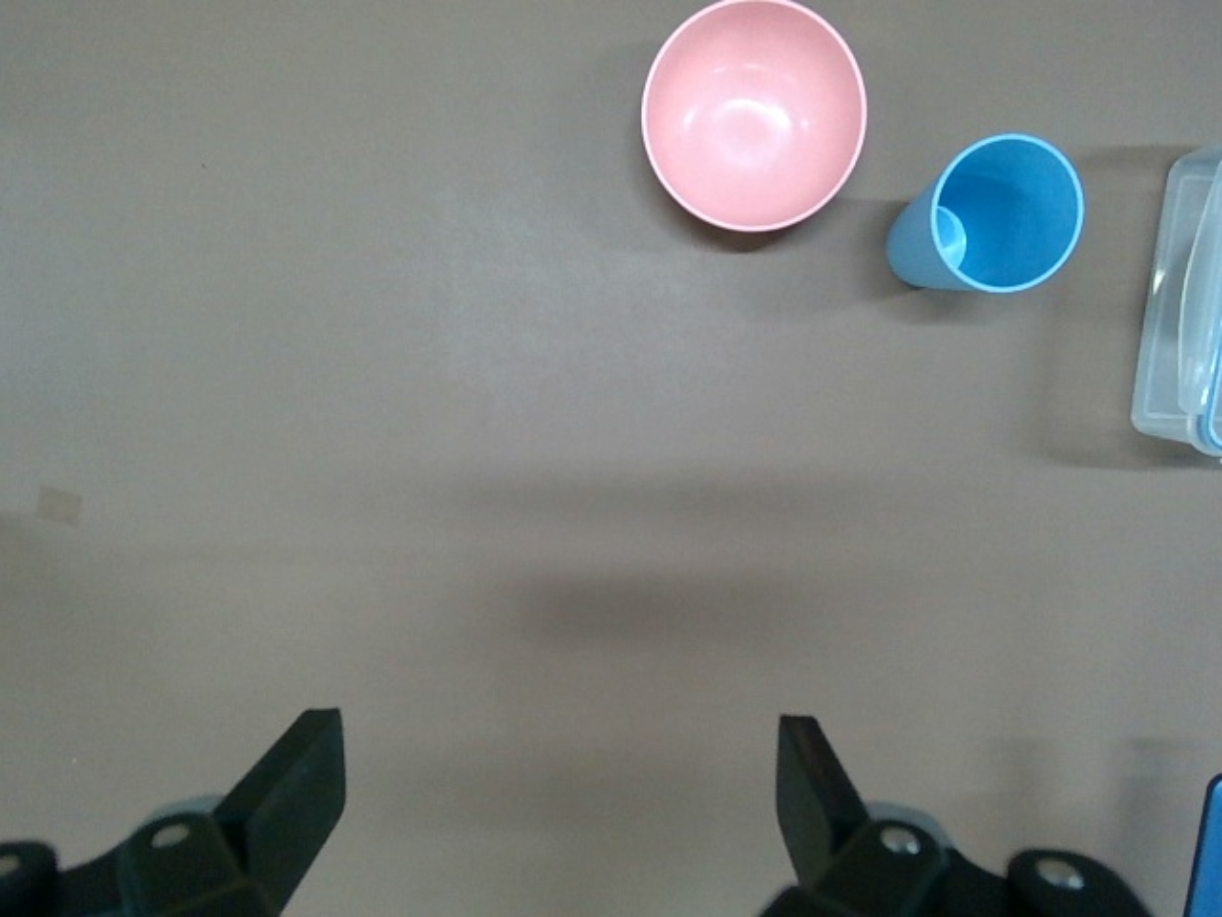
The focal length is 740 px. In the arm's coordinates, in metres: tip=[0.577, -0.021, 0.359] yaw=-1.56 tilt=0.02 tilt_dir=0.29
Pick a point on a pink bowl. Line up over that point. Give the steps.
Pink bowl: at (753, 109)
Spot straight below the gripper: (598, 496)
Error right in the image ~ 0.104 m
Error up in the image ~ 0.252 m
Image right, in the arm's axes = (cos(yaw), sin(yaw)) = (cos(-1.56), sin(-1.56)) = (0.011, -1.000)
Image up, in the arm's axes = (-sin(yaw), cos(yaw)) = (1.000, 0.011)
Move = error right * image right + error up * image up = 0.104 * (0.011, -1.000) + 0.252 * (1.000, 0.011) = (0.253, -0.101) m
Goal = tip + move = (0.577, -0.021) + (0.253, -0.101) = (0.830, -0.122) m
Distance to move = sqrt(0.253**2 + (-0.101)**2) = 0.272 m
Already lined up (within 0.02 m)? 0.272 >= 0.02, so no
